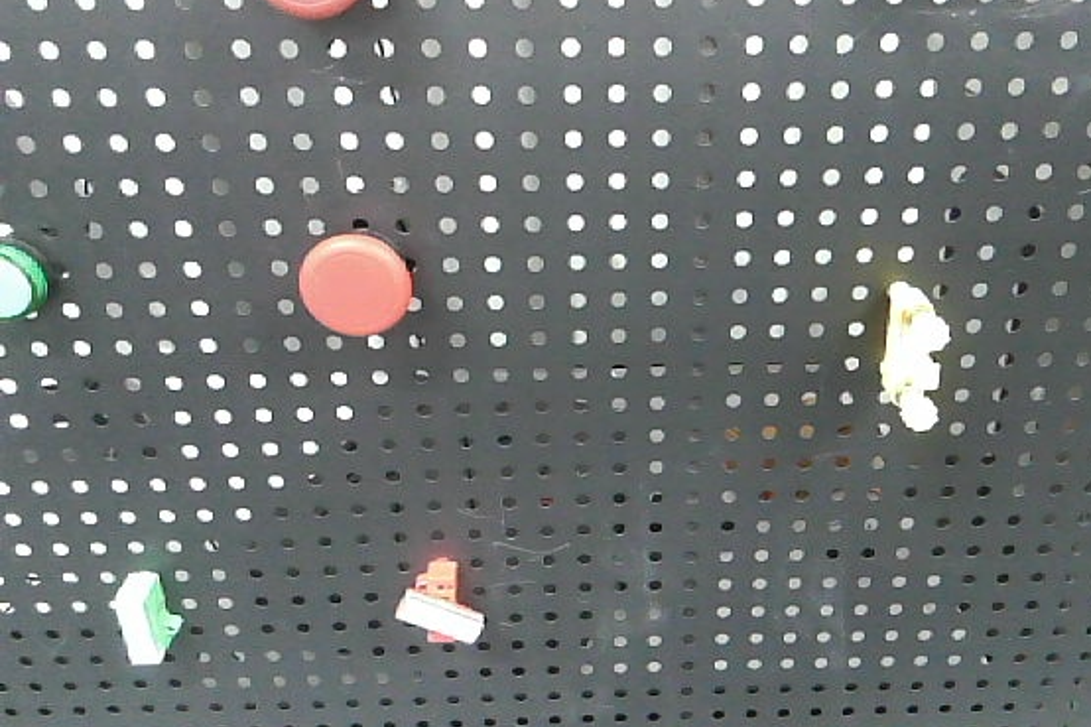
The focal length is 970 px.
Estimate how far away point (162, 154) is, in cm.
34.4
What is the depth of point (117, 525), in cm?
41.2
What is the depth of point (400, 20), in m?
0.328
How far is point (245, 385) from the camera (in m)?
0.385
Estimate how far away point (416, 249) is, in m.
0.361
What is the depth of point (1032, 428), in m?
0.415
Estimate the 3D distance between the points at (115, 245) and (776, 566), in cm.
29.9
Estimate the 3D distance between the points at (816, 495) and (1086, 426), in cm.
11.8
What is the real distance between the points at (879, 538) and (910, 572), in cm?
2.5
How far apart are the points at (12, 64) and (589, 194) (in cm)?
20.0
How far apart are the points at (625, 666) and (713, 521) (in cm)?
9.1
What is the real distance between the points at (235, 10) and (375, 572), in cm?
23.5
